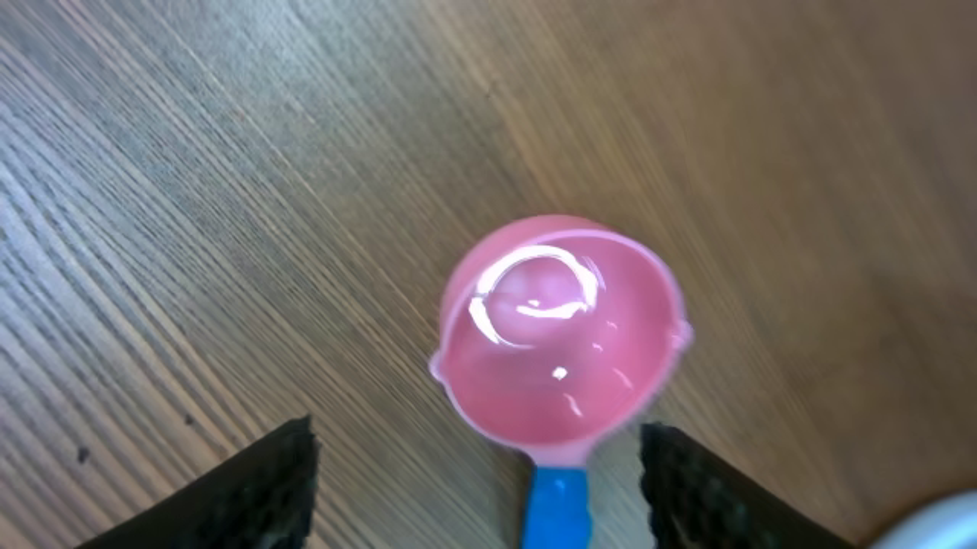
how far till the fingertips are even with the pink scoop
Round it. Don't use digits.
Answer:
Eight centimetres.
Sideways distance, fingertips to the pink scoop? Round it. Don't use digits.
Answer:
Right by three centimetres.
